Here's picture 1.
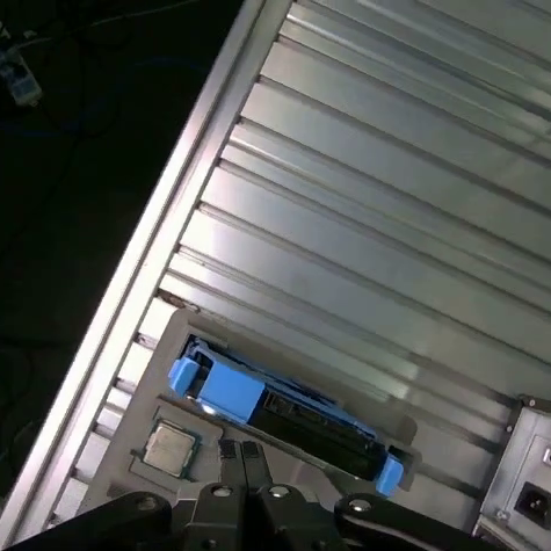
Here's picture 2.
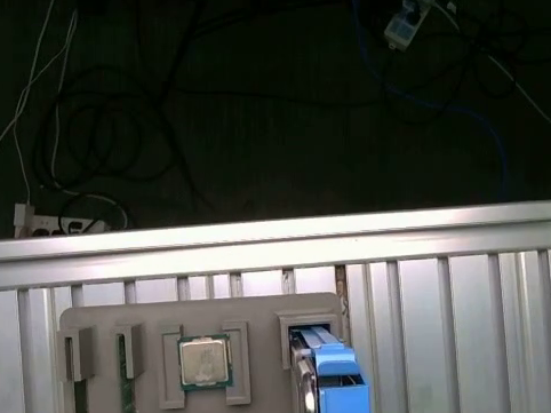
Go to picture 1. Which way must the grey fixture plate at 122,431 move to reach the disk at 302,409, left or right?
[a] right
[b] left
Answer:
[a] right
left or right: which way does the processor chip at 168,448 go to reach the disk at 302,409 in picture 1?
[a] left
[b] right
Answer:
[b] right
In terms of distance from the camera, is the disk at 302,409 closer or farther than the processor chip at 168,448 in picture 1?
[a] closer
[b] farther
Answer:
[a] closer
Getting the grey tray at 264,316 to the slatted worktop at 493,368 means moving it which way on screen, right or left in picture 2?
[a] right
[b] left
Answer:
[a] right
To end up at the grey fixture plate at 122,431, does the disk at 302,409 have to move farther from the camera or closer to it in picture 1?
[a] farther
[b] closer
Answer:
[a] farther
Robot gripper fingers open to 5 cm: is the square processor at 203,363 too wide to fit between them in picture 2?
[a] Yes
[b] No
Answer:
[b] No
